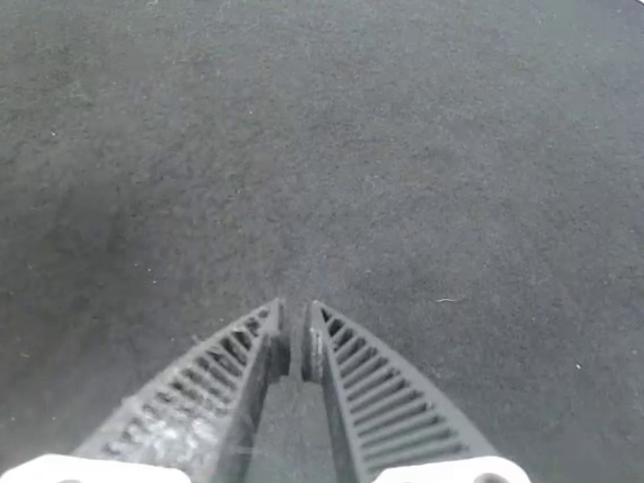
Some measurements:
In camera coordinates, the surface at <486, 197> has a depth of 20.4 centimeters.
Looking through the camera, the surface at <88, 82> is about 25.0 centimeters away.
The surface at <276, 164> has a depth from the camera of 21.9 centimeters.
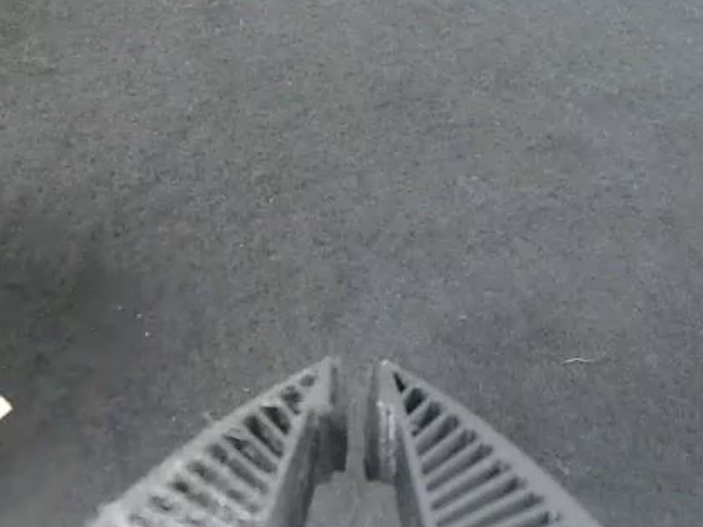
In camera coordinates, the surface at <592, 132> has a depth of 21.4 centimeters.
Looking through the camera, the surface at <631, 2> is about 23.5 centimeters away.
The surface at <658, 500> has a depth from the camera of 16.6 centimeters.
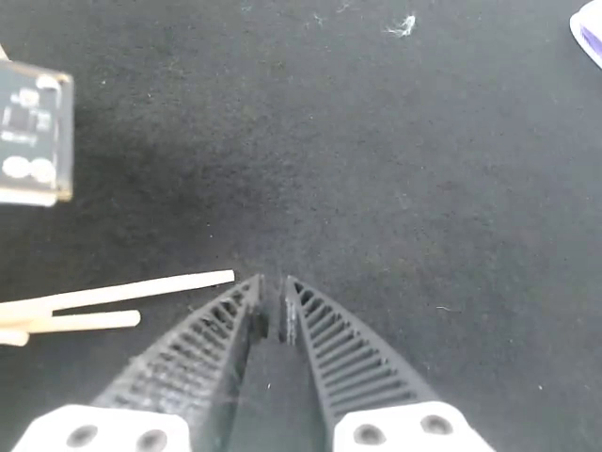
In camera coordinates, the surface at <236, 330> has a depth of 11.2 centimeters.
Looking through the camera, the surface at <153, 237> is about 19.4 centimeters away.
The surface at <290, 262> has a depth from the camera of 19.3 centimeters.
